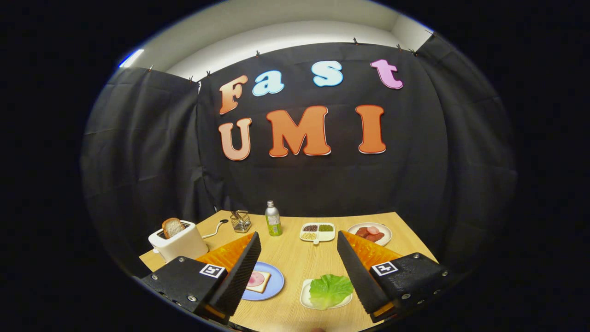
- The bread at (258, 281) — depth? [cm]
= 32.3
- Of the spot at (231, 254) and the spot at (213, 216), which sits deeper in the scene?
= spot at (213, 216)
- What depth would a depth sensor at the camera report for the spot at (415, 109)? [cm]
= 66.0
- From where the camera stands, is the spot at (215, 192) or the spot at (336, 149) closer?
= spot at (336, 149)
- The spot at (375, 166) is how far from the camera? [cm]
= 78.2
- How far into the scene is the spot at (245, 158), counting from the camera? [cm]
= 99.9
